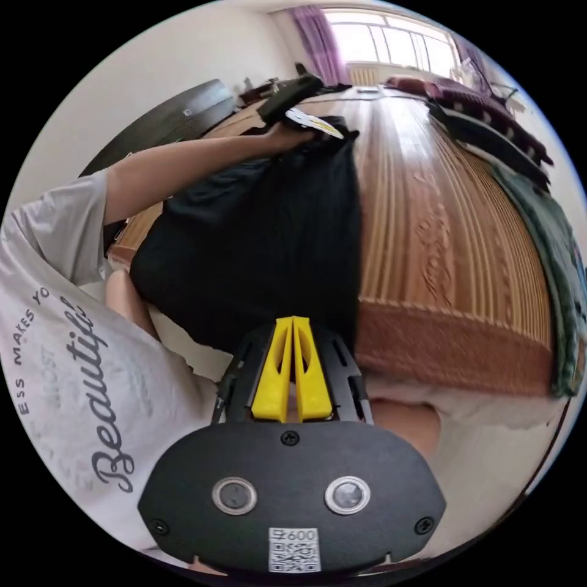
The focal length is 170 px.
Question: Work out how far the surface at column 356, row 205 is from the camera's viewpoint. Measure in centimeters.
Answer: Depth: 30.0cm.

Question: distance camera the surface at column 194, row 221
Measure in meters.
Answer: Roughly 0.471m from the viewpoint.

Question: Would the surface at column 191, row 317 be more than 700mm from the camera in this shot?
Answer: no

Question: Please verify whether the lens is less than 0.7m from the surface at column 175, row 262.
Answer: yes

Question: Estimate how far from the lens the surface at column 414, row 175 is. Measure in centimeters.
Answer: About 25.4cm from the camera.

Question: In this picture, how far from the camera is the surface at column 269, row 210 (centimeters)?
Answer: Maybe 37.1cm.

